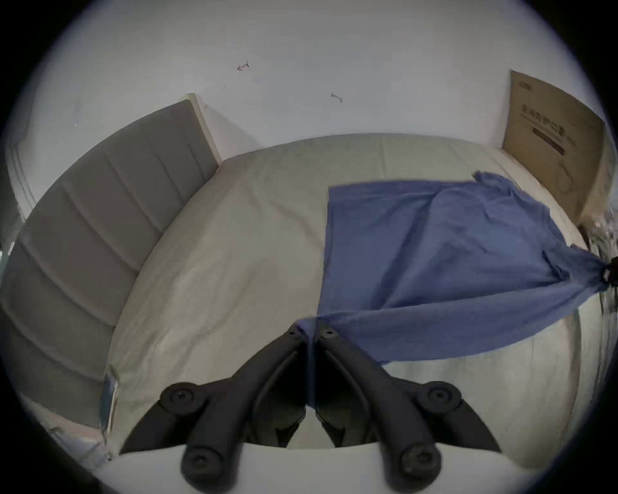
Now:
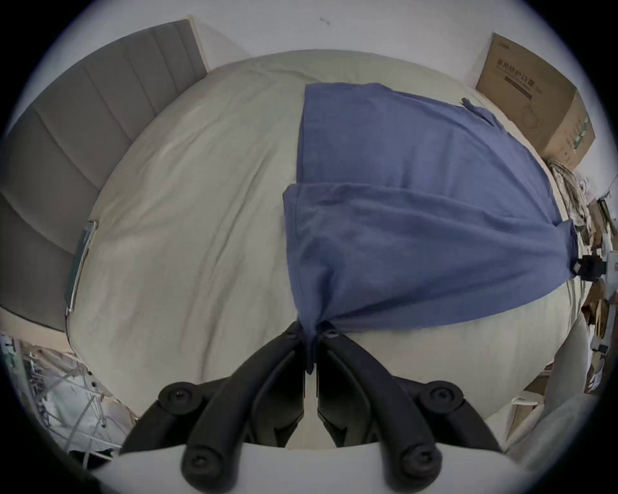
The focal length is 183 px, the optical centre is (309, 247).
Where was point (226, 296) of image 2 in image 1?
out of view
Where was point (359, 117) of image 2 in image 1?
hidden
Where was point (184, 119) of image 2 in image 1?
[176, 290]
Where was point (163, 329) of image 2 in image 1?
out of view
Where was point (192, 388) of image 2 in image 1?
on the gripper
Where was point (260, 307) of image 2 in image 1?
out of view
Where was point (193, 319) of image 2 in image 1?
out of view
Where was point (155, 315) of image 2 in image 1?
out of view
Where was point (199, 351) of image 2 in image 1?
out of view
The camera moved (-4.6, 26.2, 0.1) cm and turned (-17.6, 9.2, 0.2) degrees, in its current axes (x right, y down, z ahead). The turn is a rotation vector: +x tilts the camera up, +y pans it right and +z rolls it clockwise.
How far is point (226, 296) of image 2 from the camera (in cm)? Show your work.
Match in image 1: out of view, so can't triangulate
Estimated depth: about 12.4 cm
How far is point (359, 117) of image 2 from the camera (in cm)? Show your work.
Match in image 1: hidden, so can't triangulate
Estimated depth: about 19.8 cm
